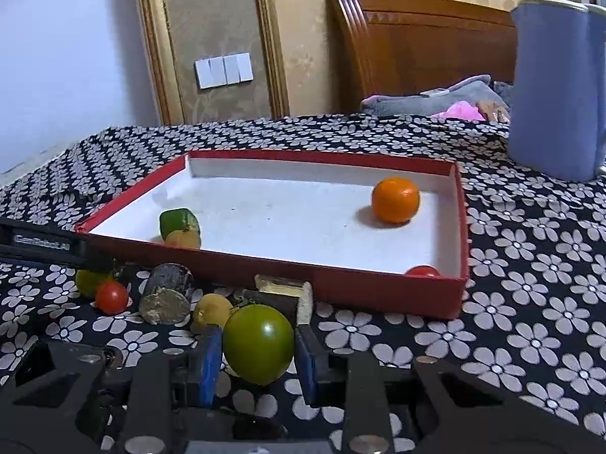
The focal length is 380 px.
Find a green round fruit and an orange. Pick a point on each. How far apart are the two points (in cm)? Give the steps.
Green round fruit: pixel (256, 338), depth ≈ 12.6 cm
Orange: pixel (395, 198), depth ≈ 29.9 cm
Difference across the image ≈ 13.3 cm
Depth difference = 29.9 - 12.6 = 17.3 cm
Straight-line distance = √(difference across the image² + depth difference²) = √(13.3² + 17.3²) = 21.8 cm
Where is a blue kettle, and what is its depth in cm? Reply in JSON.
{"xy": [560, 131], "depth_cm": 34.4}
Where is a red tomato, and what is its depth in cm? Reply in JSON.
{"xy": [112, 295], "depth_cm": 25.8}
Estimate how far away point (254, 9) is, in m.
1.021
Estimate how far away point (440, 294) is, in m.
0.204
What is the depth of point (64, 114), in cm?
100.4
